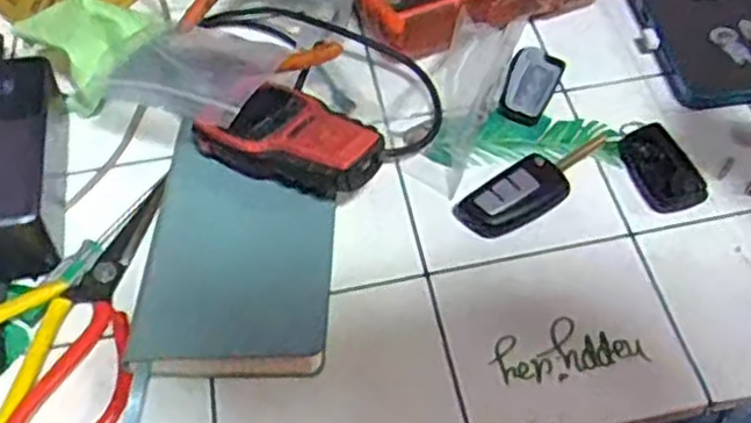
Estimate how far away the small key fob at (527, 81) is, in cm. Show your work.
Opposite edges: (544, 50), (509, 120)
Actual size ~ 5.2 cm
Apparent size = sqrt((544 - 509)**2 + (120 - 50)**2) = 78 px
Focal length ~ 820 px
Distance from the camera = focal length * actual size / apparent size = 820 * 5.2 / 78 = 54.7 cm
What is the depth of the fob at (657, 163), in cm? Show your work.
Opposite edges: (634, 129), (688, 209)
Actual size ~ 5.9 cm
Apparent size = sqrt((688 - 634)**2 + (209 - 129)**2) = 97 px
Distance from the camera = focal length * actual size / apparent size = 820 * 5.9 / 97 = 49.9 cm
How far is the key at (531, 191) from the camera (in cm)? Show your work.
Opposite edges: (465, 227), (610, 132)
Actual size ~ 10.3 cm
Apparent size = sqrt((610 - 465)**2 + (227 - 132)**2) = 173 px
Distance from the camera = focal length * actual size / apparent size = 820 * 10.3 / 173 = 48.8 cm
